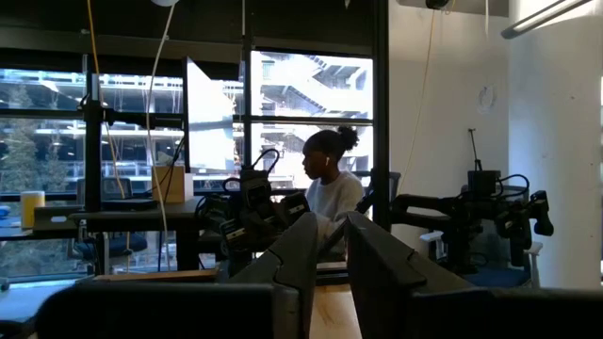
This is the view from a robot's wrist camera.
**Question:** what is distance of pixel (x=49, y=19) to the camera
**Answer:** It's about 2.4 m away.

**Question:** quick check: pixel (x=65, y=247) or pixel (x=139, y=250) closer to cam?
**Answer:** It looks like pixel (x=139, y=250) is nearer.

**Question:** Distance of pixel (x=187, y=42) from the lens?
**Answer:** Somewhere near 2.6 m.

**Question:** Say the depth of pixel (x=326, y=63).
**Answer:** I'd say 3.0 m.

**Question:** Please estimate how far pixel (x=560, y=250) lies from pixel (x=65, y=247).
**Answer:** 4.3 m

**Question:** depth of pixel (x=560, y=250)
**Answer:** Depth: 2.4 m.

